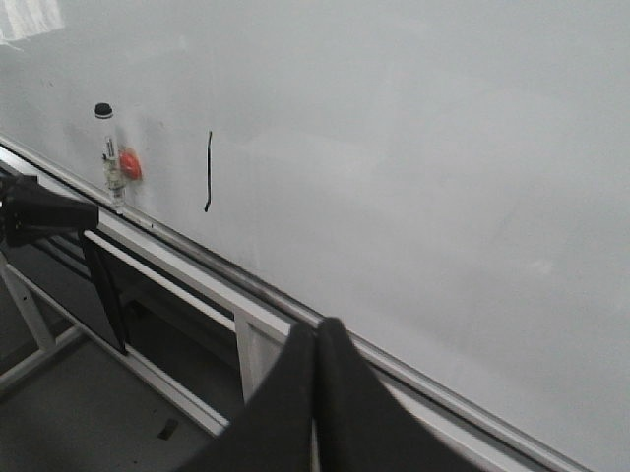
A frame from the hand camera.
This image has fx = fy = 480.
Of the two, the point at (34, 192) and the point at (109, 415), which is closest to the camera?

the point at (34, 192)

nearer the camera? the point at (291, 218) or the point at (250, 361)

the point at (291, 218)

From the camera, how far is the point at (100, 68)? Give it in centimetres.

~43.3 centimetres

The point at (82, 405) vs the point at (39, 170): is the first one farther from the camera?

yes

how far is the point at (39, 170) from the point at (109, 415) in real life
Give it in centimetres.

~81.3 centimetres

